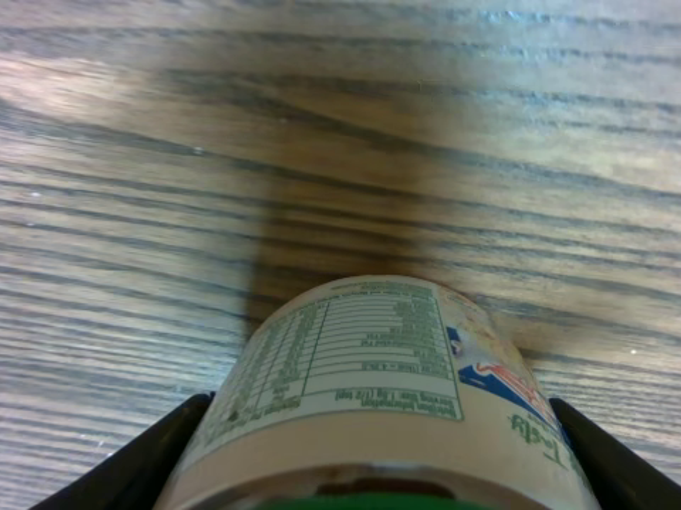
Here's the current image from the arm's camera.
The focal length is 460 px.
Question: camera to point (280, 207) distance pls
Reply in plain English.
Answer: The photo places point (280, 207) at a depth of 10.1 centimetres.

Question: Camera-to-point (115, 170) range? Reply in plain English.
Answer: The estimated depth of point (115, 170) from the camera is 10.3 centimetres.

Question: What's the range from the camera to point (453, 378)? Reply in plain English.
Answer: The estimated depth of point (453, 378) from the camera is 6.8 centimetres.

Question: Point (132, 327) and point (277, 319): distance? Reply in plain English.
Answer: Point (132, 327) and point (277, 319) sit about 4.0 centimetres from each other.

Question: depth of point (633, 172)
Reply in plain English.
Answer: By my estimate, point (633, 172) is 9.0 centimetres from the camera.

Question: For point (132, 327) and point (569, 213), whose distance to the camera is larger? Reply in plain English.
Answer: In this photo, of point (132, 327) and point (569, 213), the more distant one is point (132, 327).

